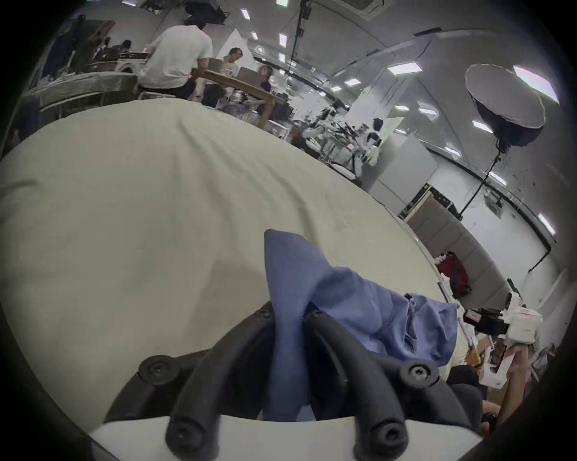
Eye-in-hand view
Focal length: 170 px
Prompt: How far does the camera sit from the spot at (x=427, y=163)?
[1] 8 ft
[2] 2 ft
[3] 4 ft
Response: 1

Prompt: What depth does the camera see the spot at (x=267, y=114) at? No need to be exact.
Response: 5 ft

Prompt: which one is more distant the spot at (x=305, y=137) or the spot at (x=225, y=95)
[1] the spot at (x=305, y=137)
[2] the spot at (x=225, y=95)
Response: 1

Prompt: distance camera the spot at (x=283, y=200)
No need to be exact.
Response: 1 ft

